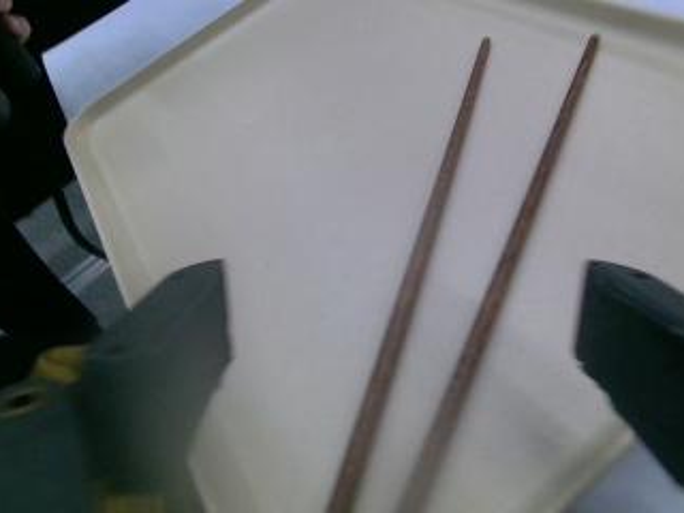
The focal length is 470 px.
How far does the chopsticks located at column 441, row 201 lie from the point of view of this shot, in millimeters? I'd say 197 mm.
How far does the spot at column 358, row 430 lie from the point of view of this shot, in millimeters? I'd say 155 mm.
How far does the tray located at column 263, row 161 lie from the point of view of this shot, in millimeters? I'd say 257 mm.
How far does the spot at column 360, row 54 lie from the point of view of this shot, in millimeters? I'd say 284 mm.
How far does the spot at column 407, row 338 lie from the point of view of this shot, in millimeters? I'd say 168 mm.
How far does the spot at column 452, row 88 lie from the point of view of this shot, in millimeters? I'd say 236 mm.
